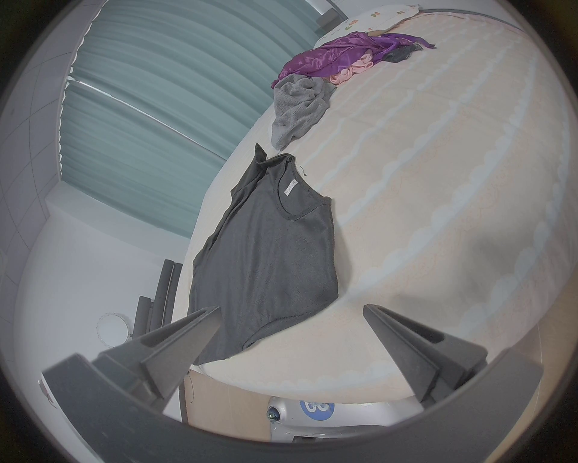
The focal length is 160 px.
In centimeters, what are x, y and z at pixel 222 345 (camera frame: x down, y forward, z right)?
(22.8, 25.6, -13.2)

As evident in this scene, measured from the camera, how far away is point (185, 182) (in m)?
1.643

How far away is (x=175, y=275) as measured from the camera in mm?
1995

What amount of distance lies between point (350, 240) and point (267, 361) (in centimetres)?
19.5

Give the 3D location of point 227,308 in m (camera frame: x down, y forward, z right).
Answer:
(0.160, 0.291, -0.127)

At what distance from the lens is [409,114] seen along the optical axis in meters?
0.145

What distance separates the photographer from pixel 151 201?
5.615 ft

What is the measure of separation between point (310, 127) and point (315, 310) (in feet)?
1.196

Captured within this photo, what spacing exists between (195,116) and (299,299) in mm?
1749

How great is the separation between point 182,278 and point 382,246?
101.4cm

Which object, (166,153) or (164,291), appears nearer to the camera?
(166,153)

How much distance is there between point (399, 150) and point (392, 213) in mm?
83

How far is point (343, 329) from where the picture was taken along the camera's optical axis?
12.9cm

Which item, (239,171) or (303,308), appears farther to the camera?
(239,171)

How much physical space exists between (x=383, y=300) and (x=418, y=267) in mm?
41

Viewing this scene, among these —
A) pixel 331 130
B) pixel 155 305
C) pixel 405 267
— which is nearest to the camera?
pixel 405 267

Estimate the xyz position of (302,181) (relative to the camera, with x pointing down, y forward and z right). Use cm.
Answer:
(-8.5, 25.9, 2.4)

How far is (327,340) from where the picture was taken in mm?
135

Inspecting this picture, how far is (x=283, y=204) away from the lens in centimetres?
27.7

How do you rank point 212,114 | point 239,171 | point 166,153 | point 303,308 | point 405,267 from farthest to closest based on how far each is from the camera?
point 166,153
point 212,114
point 239,171
point 303,308
point 405,267

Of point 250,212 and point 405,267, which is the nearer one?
point 405,267

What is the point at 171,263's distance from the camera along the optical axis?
202.8cm

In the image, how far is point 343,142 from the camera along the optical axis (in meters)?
0.224
